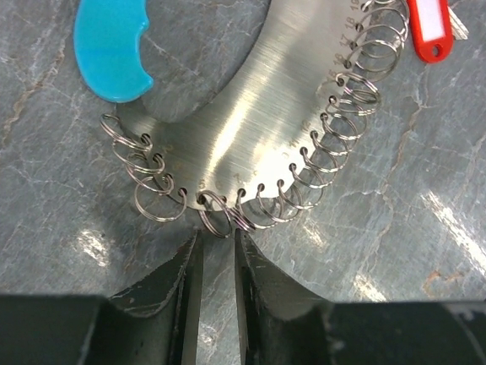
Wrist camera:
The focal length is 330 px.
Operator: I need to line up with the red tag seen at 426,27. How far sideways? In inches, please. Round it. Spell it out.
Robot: right by four inches
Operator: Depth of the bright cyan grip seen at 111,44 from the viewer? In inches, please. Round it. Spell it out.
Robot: five inches
